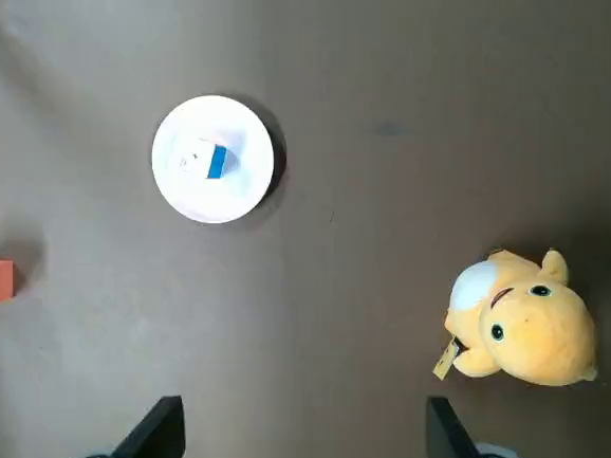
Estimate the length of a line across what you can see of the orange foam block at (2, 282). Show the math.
Actual span ~ 6.5 cm
Edge pixels: (2, 260), (2, 300)
Span in the image = 300 - 260 = 40 px
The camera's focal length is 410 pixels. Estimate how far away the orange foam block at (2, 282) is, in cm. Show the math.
Depth = focal length * actual span / span in the image = 410 * 6.5 / 40 = 66.6 cm
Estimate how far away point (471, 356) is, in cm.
51.8
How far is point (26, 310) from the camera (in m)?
0.671
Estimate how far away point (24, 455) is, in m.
0.702
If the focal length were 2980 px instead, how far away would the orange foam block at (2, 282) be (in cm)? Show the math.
Depth = focal length * actual span / span in the image = 2980 * 6.5 / 40 = 484.2 cm
